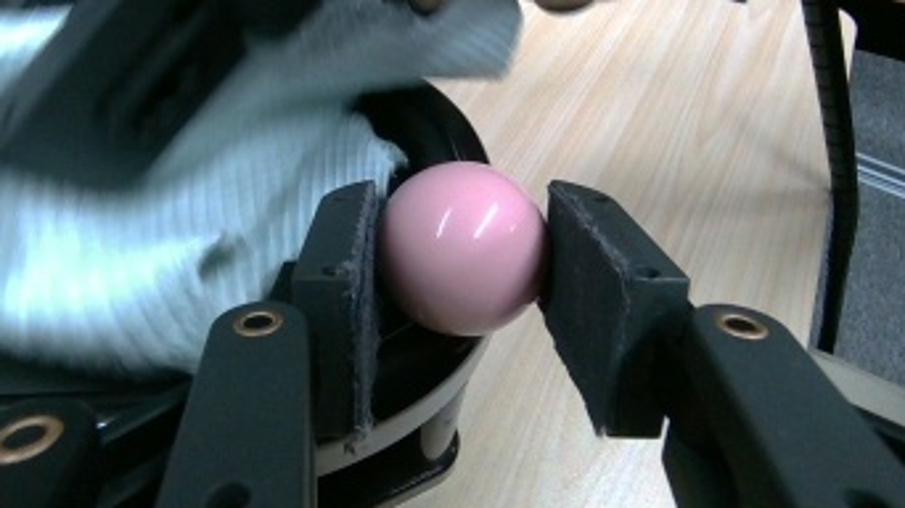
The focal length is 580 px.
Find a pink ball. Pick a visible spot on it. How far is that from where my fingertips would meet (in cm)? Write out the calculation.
Where the fingertips would meet: pixel (461, 229), depth ≈ 11.4 cm
Pink ball: pixel (461, 244), depth ≈ 8.9 cm
Ahead = object depth − fingertip depth = 8.9 − 11.4 = -2.5 cm
Right of the fingertips ≈ -0.2 cm
Down from the fingertips ≈ 0.1 cm
Total distance = √(ahead² + right² + down²) = √((-2.5)² + (-0.2)² + 0.1²) = 2.5 cm
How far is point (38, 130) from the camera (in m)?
0.091
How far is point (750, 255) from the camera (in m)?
0.269
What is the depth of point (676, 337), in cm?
7.2
